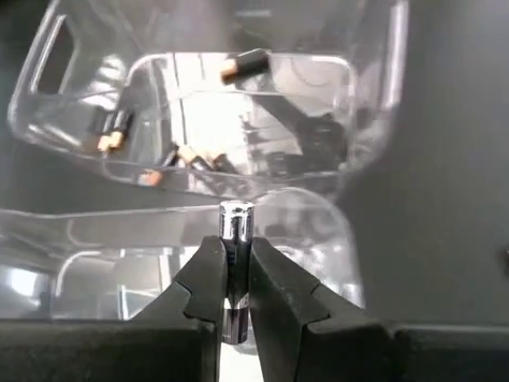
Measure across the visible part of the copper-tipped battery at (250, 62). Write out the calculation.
True span ≈ 4.9 cm
Endpoints: (220, 72), (268, 58)
Span in the image = sqrt((268 - 220)^2 + (72 - 58)^2) = 50 px
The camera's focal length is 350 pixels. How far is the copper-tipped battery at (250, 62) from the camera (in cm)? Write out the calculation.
Depth = focal length * true span / span in the image = 350 * 4.9 / 50 = 34.3 cm
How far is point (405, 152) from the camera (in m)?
0.29
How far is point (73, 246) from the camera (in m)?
0.33
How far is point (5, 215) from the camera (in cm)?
36.9
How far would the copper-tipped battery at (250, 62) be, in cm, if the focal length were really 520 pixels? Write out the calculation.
Depth = focal length * true span / span in the image = 520 * 4.9 / 50 = 51.0 cm
